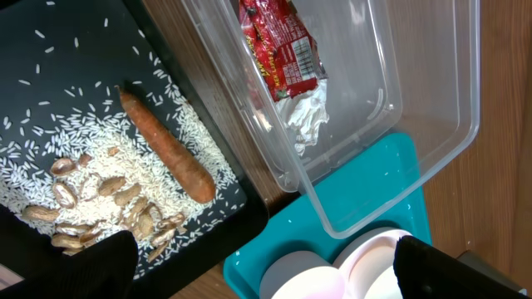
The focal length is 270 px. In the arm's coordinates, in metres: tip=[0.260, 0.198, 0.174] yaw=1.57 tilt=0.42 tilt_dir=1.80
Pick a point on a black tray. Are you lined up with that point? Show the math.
Black tray: at (28, 254)
Going straight down, the gripper lands at: (187, 122)
Offset right in the picture ≈ -0.142 m
Offset up in the picture ≈ -0.099 m
Picture right, in the arm's axes = (cos(yaw), sin(yaw)) = (cos(1.57), sin(1.57)) = (0.001, 1.000)
Picture up, in the arm's axes = (-sin(yaw), cos(yaw)) = (-1.000, 0.001)
Move = offset right * picture right + offset up * picture up = -0.142 * (0.001, 1.000) + (-0.099) * (-1.000, 0.001) = (0.099, -0.142) m
Target = tip + move = (0.260, 0.198) + (0.099, -0.142) = (0.359, 0.056) m
Distance to move = sqrt(0.099^2 + (-0.142)^2) = 0.173 m
Lined up (within 0.02 m)? 0.173 >= 0.02, so no
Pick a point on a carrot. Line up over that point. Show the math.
Carrot: at (189, 173)
Going straight down, the gripper lands at: (187, 122)
Offset right in the picture ≈ -0.006 m
Offset up in the picture ≈ -0.041 m
Picture right, in the arm's axes = (cos(yaw), sin(yaw)) = (cos(1.57), sin(1.57)) = (0.001, 1.000)
Picture up, in the arm's axes = (-sin(yaw), cos(yaw)) = (-1.000, 0.001)
Move = offset right * picture right + offset up * picture up = -0.006 * (0.001, 1.000) + (-0.041) * (-1.000, 0.001) = (0.041, -0.006) m
Target = tip + move = (0.260, 0.198) + (0.041, -0.006) = (0.301, 0.192) m
Distance to move = sqrt(0.041^2 + (-0.006)^2) = 0.041 m
Already lined up (within 0.02 m)? 0.041 >= 0.02, so no
